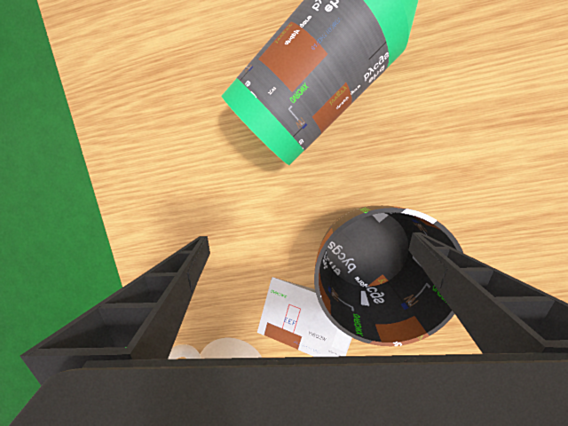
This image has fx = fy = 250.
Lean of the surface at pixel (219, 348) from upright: 3 deg
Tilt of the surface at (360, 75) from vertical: 36 deg
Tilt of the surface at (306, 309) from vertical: 81 deg
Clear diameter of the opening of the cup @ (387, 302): 0.086m
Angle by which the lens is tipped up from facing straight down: 12 deg
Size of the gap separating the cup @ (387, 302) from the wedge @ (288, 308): 0.012m
